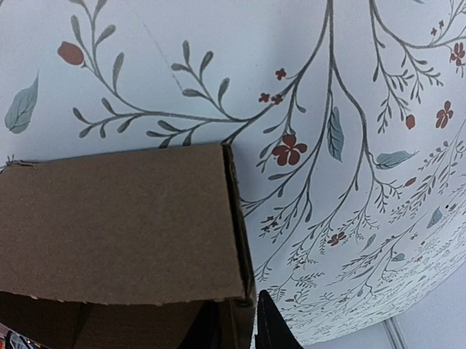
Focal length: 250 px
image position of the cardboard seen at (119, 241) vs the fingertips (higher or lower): higher
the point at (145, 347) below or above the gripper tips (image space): below
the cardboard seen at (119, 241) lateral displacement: left: 31 millimeters
